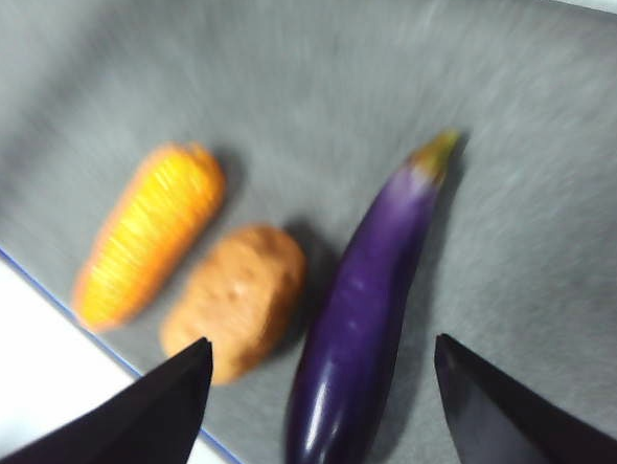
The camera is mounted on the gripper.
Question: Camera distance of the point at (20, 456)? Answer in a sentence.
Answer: The point at (20, 456) is at a depth of 72 millimeters.

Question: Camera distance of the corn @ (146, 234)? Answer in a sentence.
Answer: The corn @ (146, 234) is at a depth of 292 millimeters.

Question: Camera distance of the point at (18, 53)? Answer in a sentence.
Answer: The point at (18, 53) is at a depth of 446 millimeters.

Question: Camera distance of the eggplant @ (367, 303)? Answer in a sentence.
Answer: The eggplant @ (367, 303) is at a depth of 226 millimeters.

